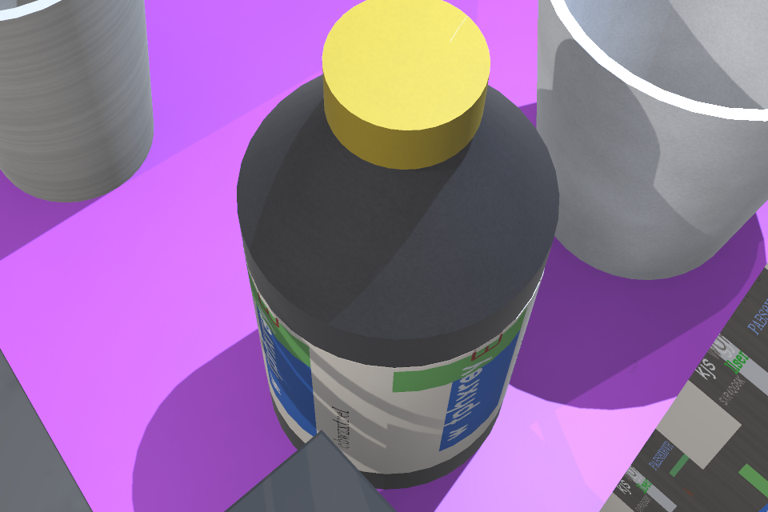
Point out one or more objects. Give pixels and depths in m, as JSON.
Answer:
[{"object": "bottle", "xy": [396, 242], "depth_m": 0.230}]

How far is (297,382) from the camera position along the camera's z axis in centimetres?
28.4

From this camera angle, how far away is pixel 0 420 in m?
0.342

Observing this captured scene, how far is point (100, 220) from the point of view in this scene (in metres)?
0.371

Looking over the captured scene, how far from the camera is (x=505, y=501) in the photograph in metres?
0.333

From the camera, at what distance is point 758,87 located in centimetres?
35.4

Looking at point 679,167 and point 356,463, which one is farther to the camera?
point 356,463

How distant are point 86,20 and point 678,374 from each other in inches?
7.59

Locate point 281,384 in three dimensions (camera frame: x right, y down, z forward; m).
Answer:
(-0.026, 0.032, 0.300)

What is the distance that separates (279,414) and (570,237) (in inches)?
4.02

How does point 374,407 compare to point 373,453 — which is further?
point 373,453

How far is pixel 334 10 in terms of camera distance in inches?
16.13

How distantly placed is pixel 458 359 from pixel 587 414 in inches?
4.01

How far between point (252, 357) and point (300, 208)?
124 millimetres

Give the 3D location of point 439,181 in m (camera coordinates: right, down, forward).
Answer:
(0.010, -0.014, 0.225)

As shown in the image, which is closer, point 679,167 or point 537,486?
point 679,167

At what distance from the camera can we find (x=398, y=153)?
214 mm

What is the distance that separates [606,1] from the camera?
34.6 centimetres
